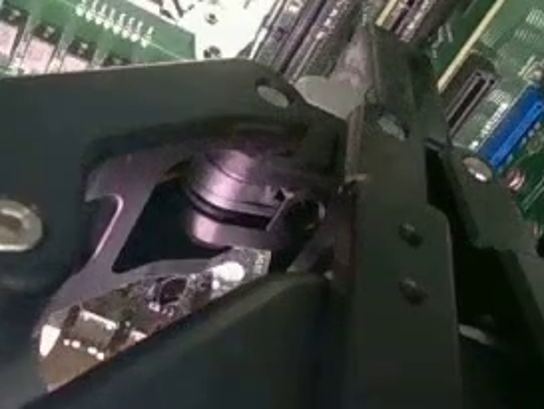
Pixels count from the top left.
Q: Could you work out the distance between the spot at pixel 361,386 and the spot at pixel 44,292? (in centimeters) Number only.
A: 3.0
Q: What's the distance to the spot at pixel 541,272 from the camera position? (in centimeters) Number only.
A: 10.3
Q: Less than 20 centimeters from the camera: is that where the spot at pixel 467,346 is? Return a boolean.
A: True
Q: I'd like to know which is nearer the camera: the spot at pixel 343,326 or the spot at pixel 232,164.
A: spot at pixel 343,326
